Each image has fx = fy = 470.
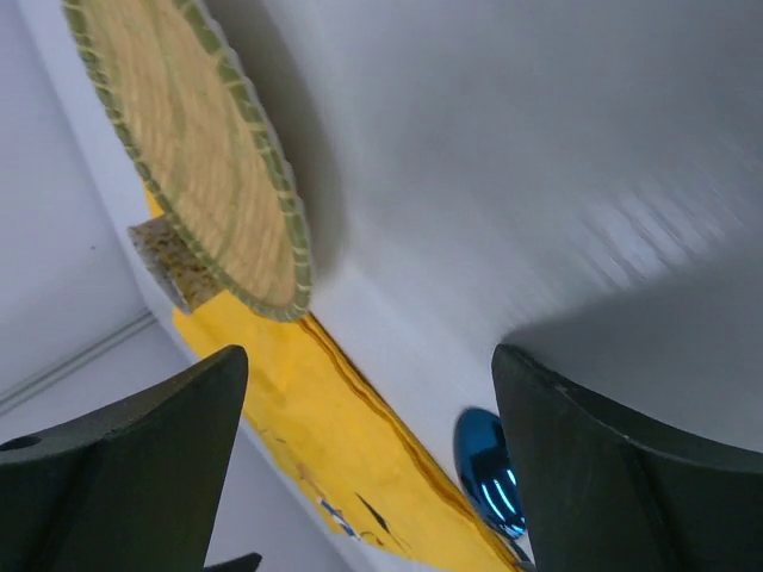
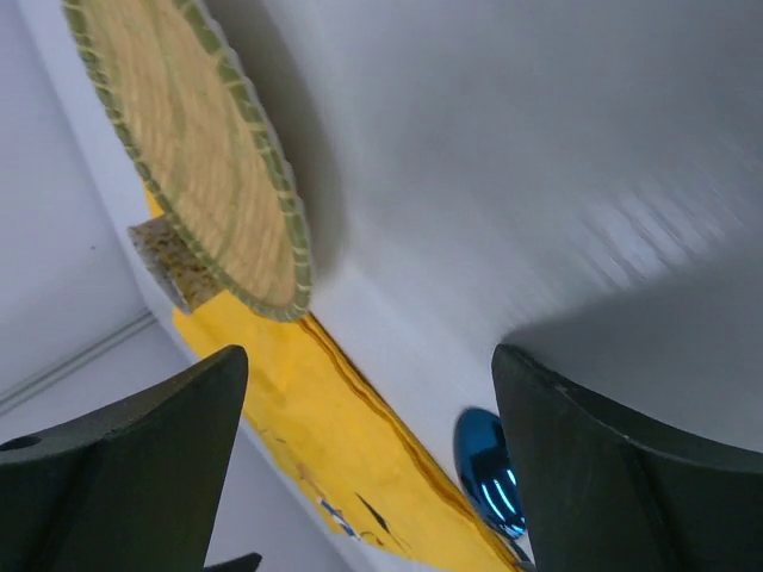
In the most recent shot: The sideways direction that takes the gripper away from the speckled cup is right.
